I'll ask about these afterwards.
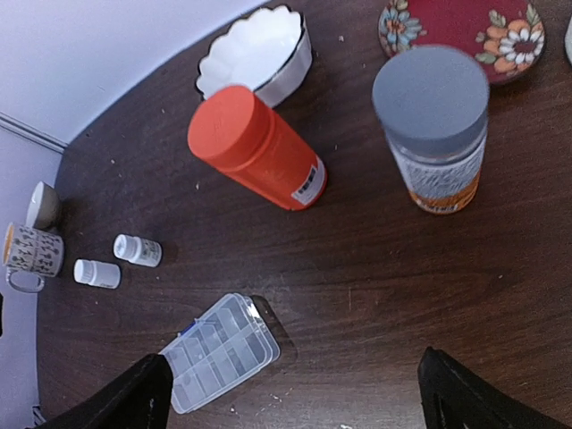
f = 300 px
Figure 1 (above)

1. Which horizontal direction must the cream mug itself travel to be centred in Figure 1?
right
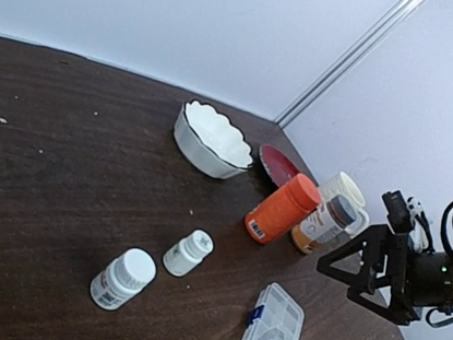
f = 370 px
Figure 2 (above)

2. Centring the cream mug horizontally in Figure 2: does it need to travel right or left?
left
